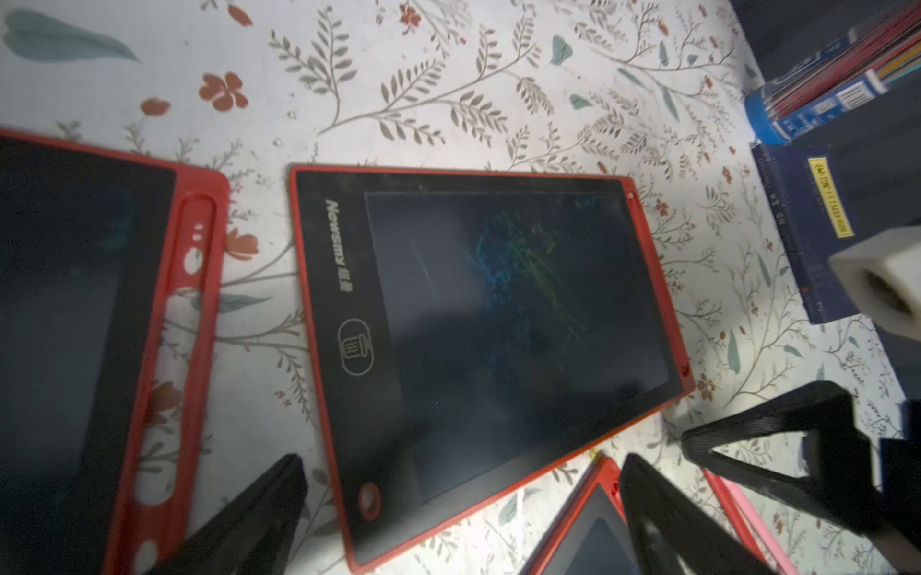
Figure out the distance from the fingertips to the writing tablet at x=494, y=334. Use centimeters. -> Approx. 6.8 centimeters.
